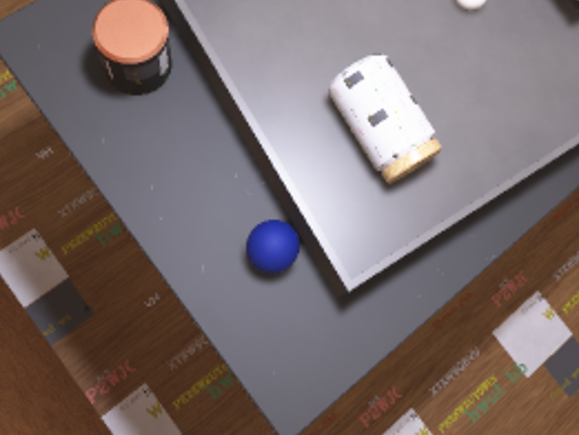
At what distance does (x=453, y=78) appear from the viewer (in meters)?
0.970

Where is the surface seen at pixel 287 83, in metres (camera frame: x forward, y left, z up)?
(0.948, 0.003, 0.156)

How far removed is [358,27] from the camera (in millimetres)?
969

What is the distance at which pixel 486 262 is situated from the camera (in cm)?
93.6

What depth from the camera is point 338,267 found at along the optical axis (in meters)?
0.843

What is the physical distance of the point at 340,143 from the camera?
942mm

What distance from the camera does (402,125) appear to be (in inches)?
34.22

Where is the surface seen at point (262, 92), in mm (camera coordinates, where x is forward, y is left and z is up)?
(943, 31, 145)

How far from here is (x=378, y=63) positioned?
88.2 cm

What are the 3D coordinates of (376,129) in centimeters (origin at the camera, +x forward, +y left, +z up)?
(87.6, -9.3, 9.4)

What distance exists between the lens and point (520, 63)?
38.68 inches

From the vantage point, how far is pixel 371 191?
36.81 inches
